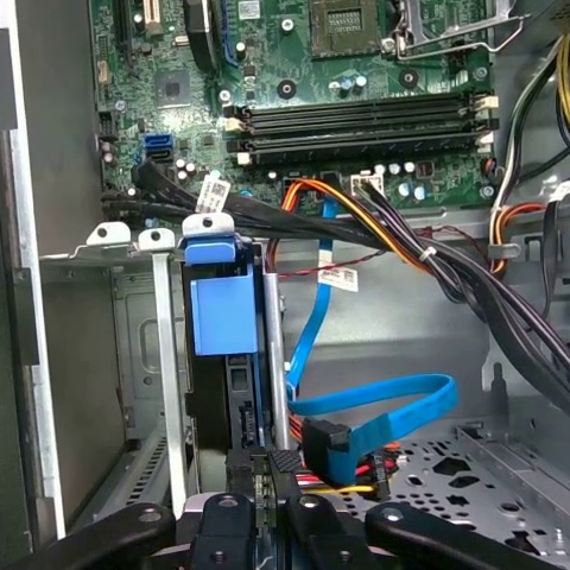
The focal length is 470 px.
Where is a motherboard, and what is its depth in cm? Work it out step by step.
Location: (260, 94)
Edges: (97, 104), (495, 104)
Size in the image = 495 - 97 = 398 px
Physical size: about 24.1 cm
Depth = focal length * physical size / size in the image = 470 * 24.1 / 398 = 28.5 cm
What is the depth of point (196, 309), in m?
0.16
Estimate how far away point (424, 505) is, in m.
0.23
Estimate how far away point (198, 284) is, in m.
0.16
